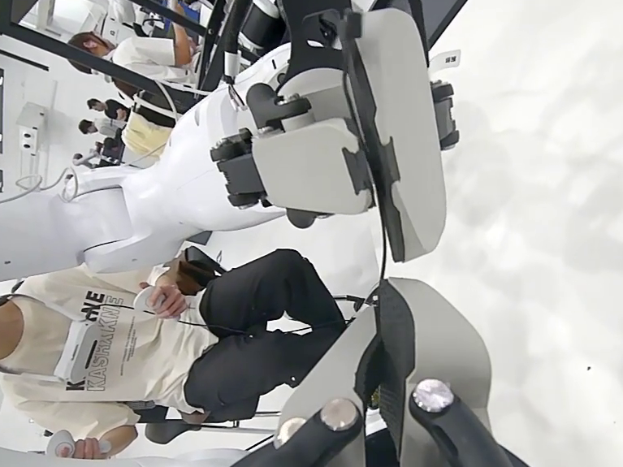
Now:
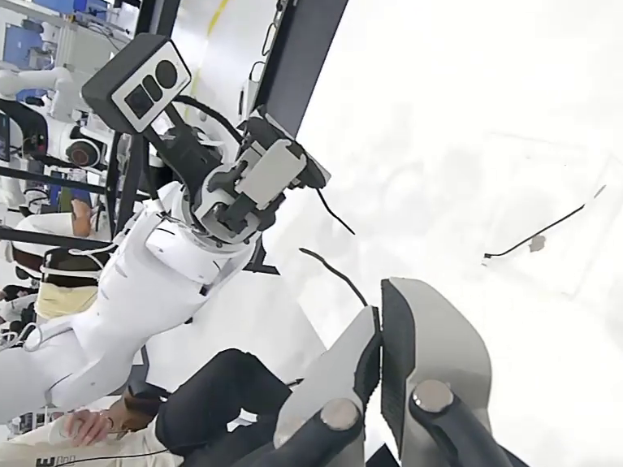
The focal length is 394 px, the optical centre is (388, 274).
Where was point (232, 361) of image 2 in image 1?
[287, 263]
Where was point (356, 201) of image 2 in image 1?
[506, 167]
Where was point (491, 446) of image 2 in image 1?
on the gripper
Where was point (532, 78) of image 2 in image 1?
out of view
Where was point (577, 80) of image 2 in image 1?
out of view
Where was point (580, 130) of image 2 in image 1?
out of view
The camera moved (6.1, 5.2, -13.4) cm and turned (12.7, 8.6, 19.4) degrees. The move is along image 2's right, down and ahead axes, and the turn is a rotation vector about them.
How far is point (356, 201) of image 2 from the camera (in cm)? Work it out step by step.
Match in image 1: (506, 167)
Lens distortion: small
With the camera's turn undone = (506, 167) rotated by (-12.7, -8.6, -19.4) degrees = (416, 236)
Disparity in x = 416 - 356 = 60 px
Pixels from centre = 416 - 388 = 28 px
Depth = (focal length * move right - pixels from centre * move ahead) / disparity = (394 * 6.1 - 28 * (-13.4)) / 60 = (2403.4 - (-375.2)) / 60 = 2778.6 / 60 = 46.3 cm
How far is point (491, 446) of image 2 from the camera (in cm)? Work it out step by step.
Match in image 1: it moves with the camera, so can't triangulate
Depth by eye ≈ 7.4 cm
